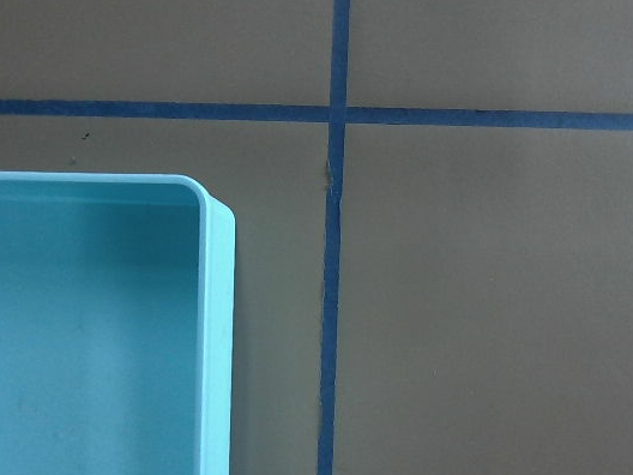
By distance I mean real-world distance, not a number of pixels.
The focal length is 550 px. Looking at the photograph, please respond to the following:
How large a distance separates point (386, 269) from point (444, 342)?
60mm

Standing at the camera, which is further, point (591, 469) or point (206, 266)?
point (591, 469)

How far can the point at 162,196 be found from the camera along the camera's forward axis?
325 millimetres

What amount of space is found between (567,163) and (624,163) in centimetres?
3.5

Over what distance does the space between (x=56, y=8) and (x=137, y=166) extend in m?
0.114

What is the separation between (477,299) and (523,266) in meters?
0.036

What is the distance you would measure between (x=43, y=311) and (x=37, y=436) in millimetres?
83

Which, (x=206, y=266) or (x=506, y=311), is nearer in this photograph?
(x=206, y=266)

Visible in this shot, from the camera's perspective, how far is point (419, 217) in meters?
0.355

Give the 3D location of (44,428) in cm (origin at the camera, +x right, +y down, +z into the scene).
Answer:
(-17.8, 12.6, 36.7)

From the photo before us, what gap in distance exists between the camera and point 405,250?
0.355m

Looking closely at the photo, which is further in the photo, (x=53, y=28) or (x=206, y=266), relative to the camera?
(x=53, y=28)

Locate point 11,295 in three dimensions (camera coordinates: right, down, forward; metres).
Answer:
(-0.199, 0.038, 0.368)

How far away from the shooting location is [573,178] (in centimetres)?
34.8

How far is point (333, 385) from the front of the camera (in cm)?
35.9

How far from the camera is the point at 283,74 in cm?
35.9

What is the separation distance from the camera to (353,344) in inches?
14.10

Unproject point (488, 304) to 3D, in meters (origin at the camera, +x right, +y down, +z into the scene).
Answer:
(0.111, 0.043, 0.352)

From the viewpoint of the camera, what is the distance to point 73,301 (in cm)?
36.6

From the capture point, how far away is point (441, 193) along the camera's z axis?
0.353 m

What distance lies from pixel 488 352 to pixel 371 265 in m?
0.094
